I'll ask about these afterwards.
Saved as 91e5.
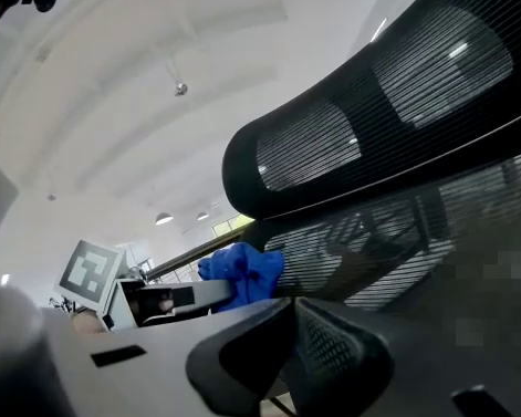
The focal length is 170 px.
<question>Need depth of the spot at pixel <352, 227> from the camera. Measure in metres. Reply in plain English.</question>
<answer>Close to 0.150 meters.</answer>
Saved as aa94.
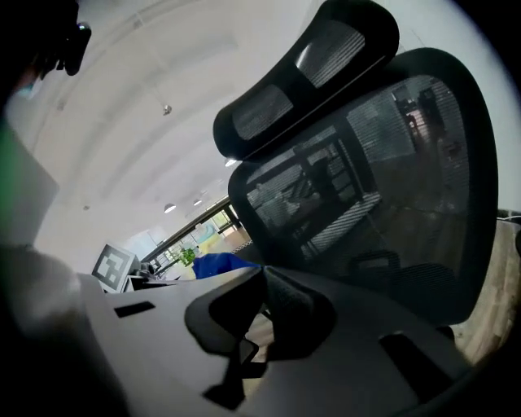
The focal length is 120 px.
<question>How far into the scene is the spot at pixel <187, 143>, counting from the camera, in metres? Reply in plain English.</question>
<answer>Maybe 3.348 meters.</answer>
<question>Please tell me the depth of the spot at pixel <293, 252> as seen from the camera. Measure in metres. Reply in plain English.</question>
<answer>The depth is 0.248 meters.</answer>
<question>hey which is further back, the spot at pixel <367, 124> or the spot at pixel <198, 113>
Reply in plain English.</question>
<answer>The spot at pixel <198, 113> is the farther one.</answer>
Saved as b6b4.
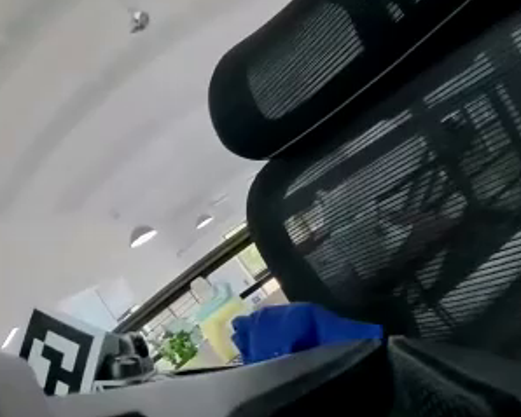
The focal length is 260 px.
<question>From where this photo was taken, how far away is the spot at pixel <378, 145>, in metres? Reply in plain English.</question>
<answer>Depth: 0.197 meters.</answer>
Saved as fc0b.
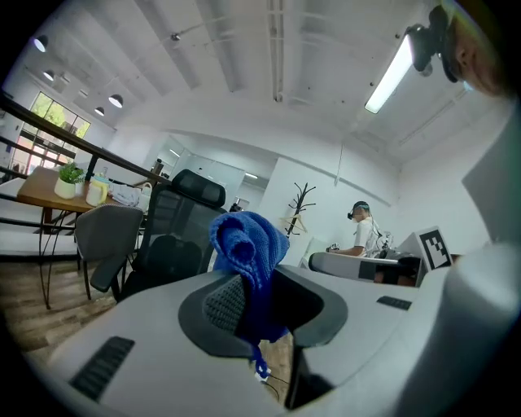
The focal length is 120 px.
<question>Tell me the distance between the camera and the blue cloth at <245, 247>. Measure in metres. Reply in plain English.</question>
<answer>Roughly 0.084 meters.</answer>
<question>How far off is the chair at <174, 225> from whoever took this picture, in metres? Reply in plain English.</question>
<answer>Approximately 0.660 meters.</answer>
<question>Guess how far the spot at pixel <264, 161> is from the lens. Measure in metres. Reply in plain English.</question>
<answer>Looks like 3.935 meters.</answer>
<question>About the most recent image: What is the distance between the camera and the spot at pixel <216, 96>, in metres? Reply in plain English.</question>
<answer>2.328 meters from the camera.</answer>
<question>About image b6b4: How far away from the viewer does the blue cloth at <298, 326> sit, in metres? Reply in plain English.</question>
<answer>0.198 meters from the camera.</answer>
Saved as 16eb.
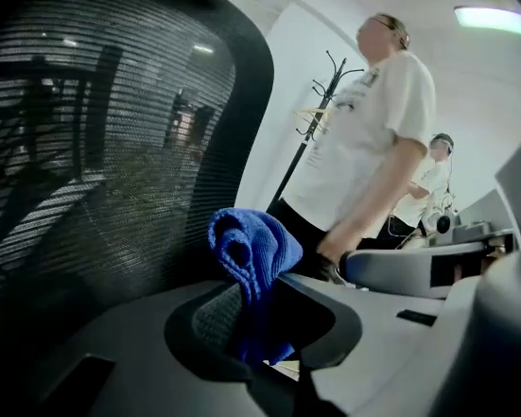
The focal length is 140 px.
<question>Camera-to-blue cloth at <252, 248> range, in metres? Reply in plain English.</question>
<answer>That's 0.093 meters.</answer>
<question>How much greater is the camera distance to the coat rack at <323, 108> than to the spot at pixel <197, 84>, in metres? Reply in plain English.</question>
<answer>0.774 meters farther.</answer>
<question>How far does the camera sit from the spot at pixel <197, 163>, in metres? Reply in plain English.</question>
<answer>Estimated at 0.134 meters.</answer>
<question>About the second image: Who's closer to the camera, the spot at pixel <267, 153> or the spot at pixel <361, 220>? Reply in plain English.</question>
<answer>The spot at pixel <361, 220> is nearer.</answer>
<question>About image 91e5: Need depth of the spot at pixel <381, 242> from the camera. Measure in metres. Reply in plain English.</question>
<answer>Approximately 0.127 meters.</answer>
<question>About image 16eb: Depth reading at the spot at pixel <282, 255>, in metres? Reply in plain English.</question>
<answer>0.098 meters from the camera.</answer>
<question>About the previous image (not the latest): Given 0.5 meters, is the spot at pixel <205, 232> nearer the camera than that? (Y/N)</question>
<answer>N.</answer>
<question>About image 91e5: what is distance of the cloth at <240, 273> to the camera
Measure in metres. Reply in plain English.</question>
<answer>That's 0.197 meters.</answer>
